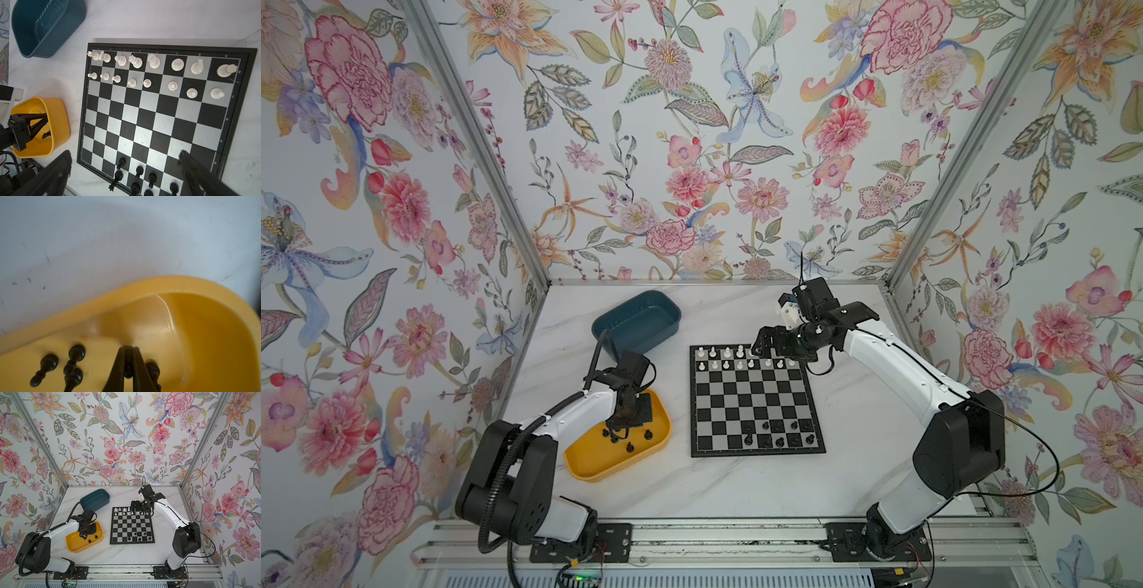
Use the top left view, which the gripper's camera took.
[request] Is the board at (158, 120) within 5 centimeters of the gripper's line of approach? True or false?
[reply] false
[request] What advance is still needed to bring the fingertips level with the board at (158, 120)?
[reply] 11.3 centimeters
